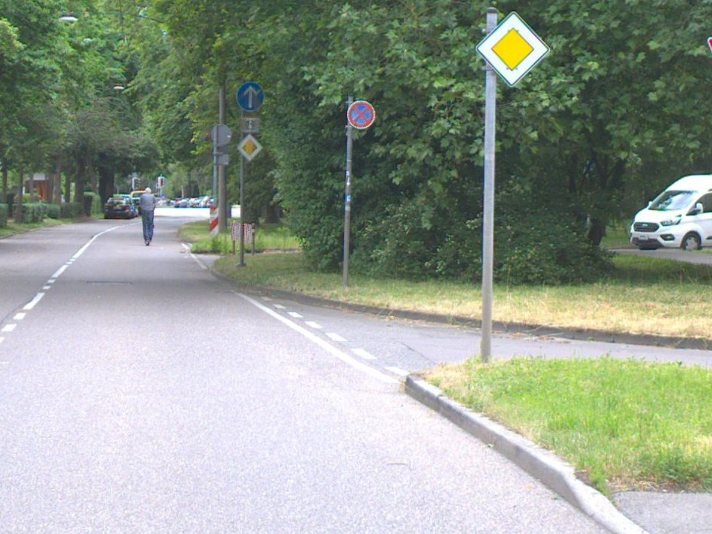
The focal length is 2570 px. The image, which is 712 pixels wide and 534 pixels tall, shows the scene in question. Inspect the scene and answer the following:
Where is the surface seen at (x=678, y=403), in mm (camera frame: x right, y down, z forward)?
(1933, 816, 15496)

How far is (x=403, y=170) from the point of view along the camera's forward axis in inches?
1676

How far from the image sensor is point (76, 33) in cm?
7407

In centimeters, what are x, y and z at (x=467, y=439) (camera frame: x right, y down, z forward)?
(68, 106, 1591)

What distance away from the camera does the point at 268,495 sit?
42.5 ft

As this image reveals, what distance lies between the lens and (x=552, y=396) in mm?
16821

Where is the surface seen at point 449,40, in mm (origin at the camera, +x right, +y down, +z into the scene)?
(1449, -3477, 39658)

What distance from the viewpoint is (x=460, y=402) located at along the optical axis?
1818 cm

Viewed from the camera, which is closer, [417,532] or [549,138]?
[417,532]

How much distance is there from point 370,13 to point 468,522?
27.6 meters

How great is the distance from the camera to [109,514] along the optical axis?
12163 millimetres

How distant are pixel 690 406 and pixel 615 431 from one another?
5.37 feet

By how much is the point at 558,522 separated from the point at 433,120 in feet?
93.0

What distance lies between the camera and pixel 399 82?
42.0m

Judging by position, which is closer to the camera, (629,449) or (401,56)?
(629,449)

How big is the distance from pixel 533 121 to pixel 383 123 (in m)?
3.27

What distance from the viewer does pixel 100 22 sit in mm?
78758

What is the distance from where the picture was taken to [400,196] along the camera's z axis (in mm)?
42949

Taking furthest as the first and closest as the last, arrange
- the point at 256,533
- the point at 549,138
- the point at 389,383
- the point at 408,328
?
the point at 549,138 → the point at 408,328 → the point at 389,383 → the point at 256,533

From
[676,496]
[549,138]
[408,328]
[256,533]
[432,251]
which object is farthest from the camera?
[432,251]

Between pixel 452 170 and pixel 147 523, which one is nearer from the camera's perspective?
pixel 147 523

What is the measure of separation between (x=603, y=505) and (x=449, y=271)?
28718 millimetres

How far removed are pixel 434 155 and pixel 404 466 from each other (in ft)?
85.0
